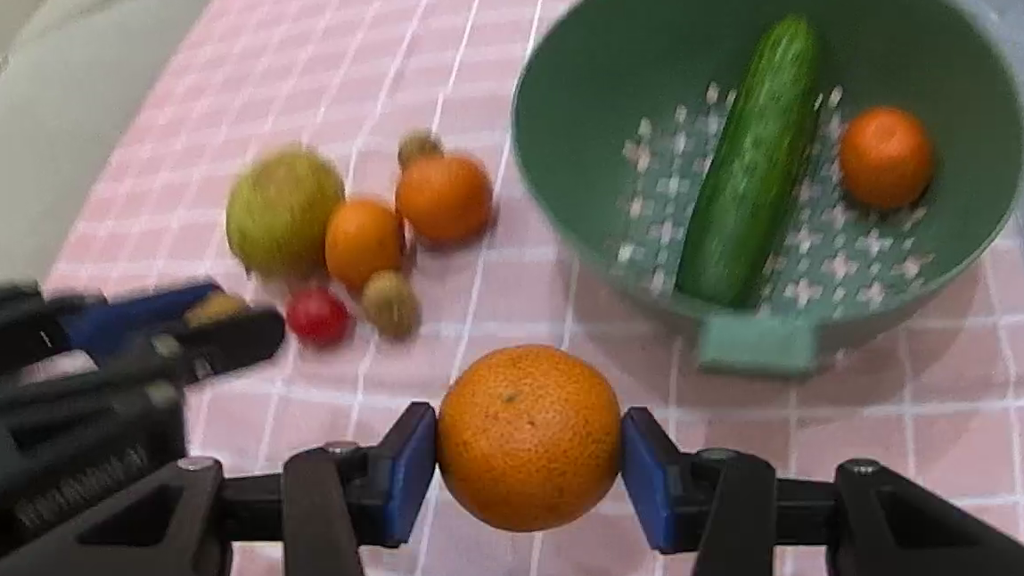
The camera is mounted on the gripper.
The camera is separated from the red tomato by 302 millimeters.
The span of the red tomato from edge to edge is 32 millimeters.
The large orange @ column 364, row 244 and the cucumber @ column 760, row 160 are 178 millimeters apart.
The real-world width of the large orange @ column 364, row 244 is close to 38 millimeters.
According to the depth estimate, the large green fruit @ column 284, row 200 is 303 millimeters from the camera.
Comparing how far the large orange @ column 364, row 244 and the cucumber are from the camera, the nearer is the cucumber.
